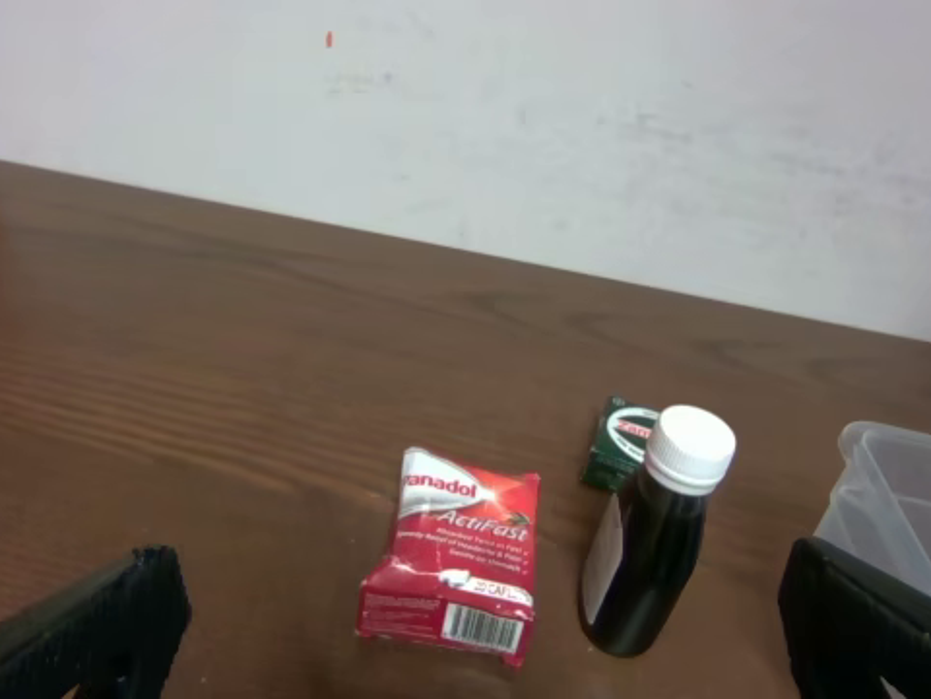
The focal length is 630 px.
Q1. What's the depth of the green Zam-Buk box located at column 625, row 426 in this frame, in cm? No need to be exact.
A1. Roughly 37 cm.

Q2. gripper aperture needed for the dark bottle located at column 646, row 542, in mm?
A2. My estimate is 40 mm.

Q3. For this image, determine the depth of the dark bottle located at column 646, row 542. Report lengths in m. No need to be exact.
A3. Estimated at 0.24 m.

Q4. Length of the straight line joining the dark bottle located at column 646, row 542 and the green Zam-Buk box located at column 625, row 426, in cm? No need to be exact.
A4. Best guess: 14 cm.

